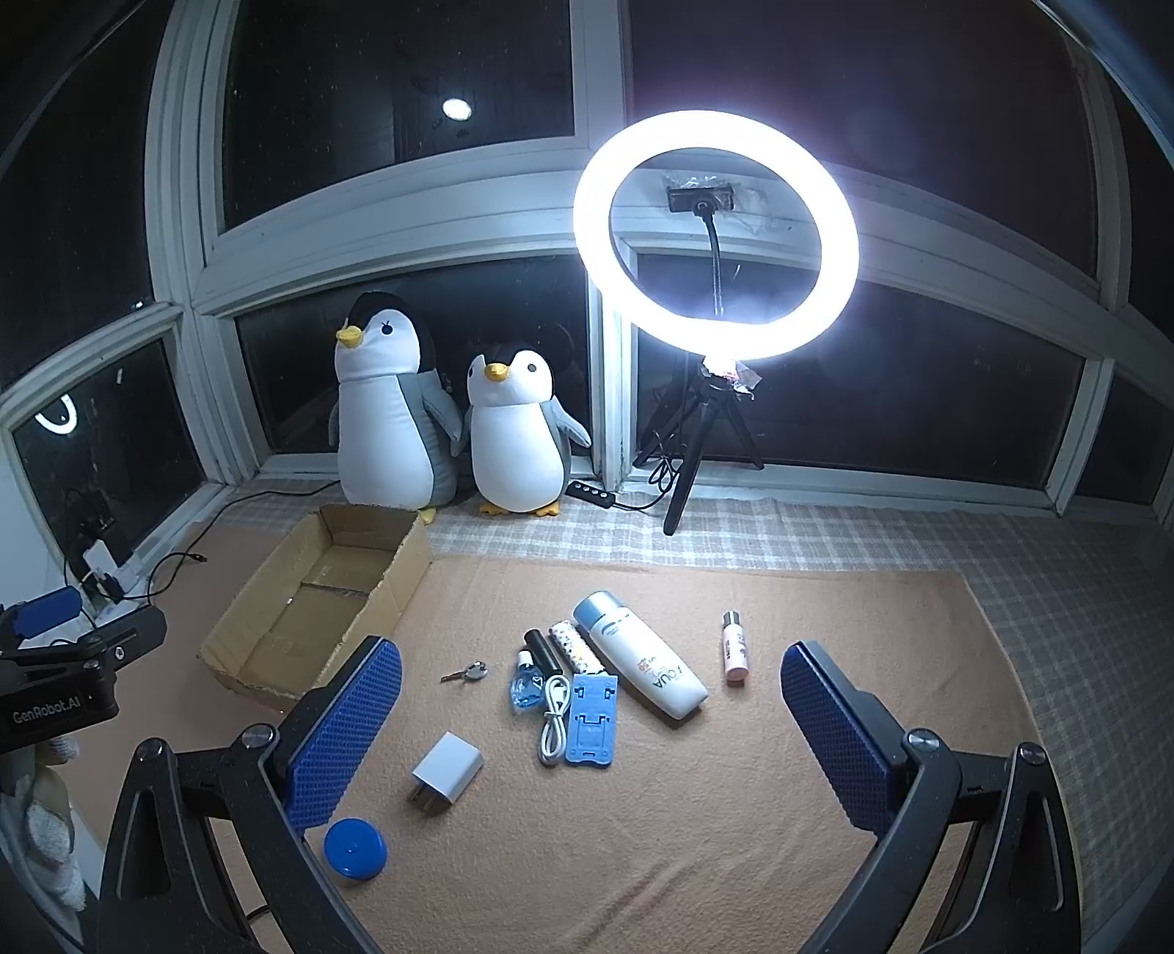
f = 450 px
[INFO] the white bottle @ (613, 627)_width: 45 mm
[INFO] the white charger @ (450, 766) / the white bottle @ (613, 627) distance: 186 mm
